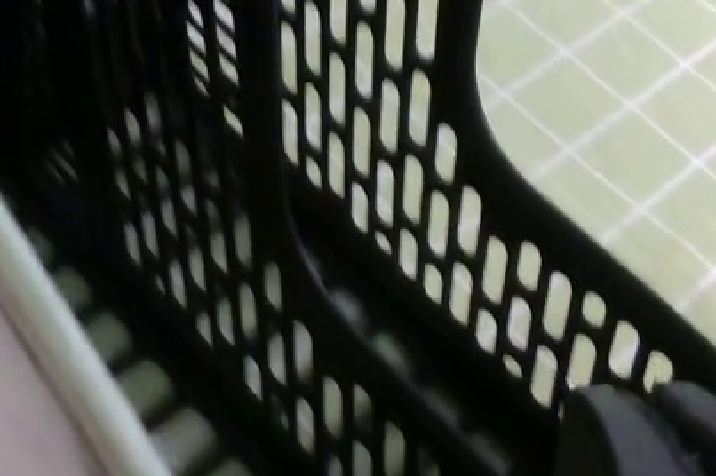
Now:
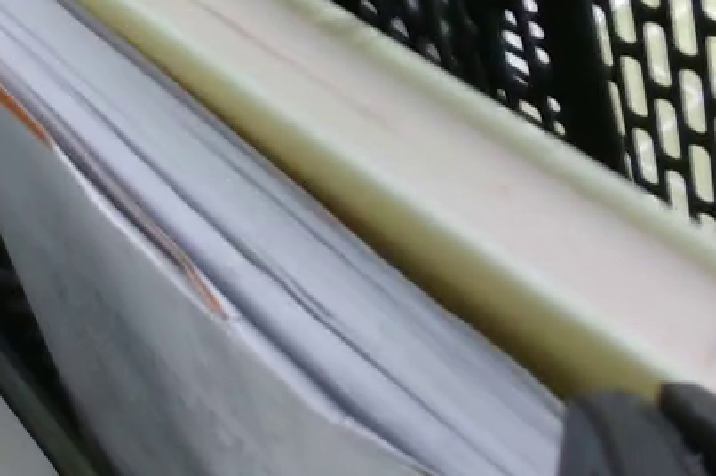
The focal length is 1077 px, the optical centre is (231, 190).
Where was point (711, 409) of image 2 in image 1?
on the gripper
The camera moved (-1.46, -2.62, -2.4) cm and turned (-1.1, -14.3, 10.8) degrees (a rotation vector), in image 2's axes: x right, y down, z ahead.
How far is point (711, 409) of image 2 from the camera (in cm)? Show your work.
Match in image 1: it moves with the camera, so can't triangulate
Depth ≈ 10.7 cm
